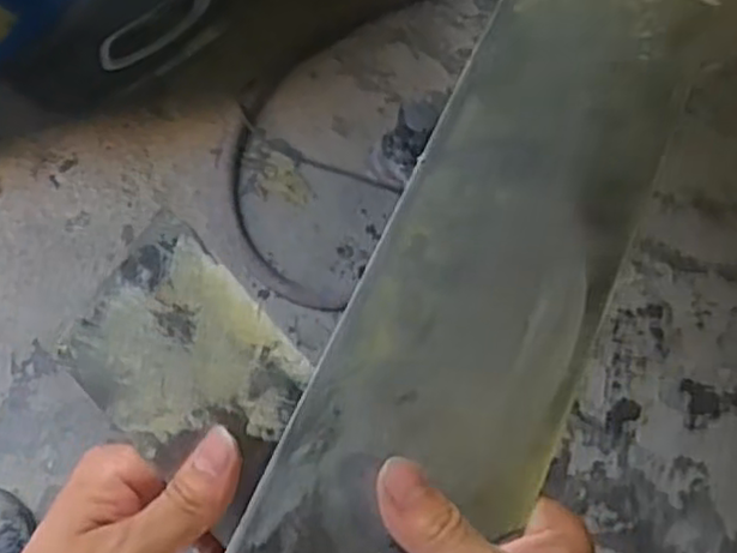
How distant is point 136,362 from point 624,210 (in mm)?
223

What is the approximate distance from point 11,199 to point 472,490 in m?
1.373

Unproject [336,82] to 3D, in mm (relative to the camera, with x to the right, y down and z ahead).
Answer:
(-78, -407, 1674)

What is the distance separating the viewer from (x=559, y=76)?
15.20 inches

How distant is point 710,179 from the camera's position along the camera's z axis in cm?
176.3

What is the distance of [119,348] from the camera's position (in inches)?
12.03

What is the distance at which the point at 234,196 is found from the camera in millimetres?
1578

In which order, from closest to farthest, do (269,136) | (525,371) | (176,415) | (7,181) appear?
(176,415)
(525,371)
(7,181)
(269,136)

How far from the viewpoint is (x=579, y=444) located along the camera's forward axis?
153.7cm

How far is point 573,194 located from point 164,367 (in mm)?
193

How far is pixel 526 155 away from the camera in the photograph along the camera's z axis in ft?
1.209

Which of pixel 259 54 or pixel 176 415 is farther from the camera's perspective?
pixel 259 54

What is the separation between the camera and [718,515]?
1576 millimetres

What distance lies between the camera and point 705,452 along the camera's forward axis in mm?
1603

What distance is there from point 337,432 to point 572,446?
129.4cm

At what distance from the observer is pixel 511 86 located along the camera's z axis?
1.238 ft

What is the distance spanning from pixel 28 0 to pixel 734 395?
1428 mm

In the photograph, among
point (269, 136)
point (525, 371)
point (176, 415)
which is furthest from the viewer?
point (269, 136)

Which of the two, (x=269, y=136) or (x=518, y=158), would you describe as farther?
(x=269, y=136)

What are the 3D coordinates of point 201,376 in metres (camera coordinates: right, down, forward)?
(-0.068, 0.040, 0.313)

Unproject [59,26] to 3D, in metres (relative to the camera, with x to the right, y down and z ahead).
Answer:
(-0.444, -0.358, 1.080)

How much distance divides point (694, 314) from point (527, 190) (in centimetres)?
144.2
